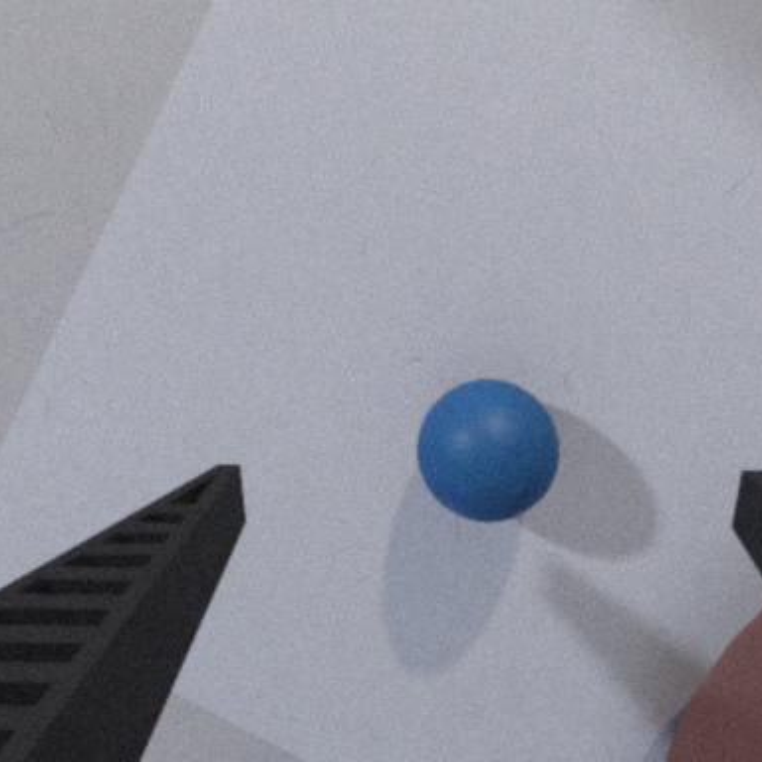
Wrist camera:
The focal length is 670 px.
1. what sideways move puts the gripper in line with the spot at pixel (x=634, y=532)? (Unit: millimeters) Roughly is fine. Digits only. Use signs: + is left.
-52
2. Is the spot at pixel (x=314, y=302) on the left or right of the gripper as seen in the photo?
left
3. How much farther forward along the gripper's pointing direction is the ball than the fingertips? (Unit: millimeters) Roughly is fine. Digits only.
25
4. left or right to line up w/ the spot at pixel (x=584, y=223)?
right
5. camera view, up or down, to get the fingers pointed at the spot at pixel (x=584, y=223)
up
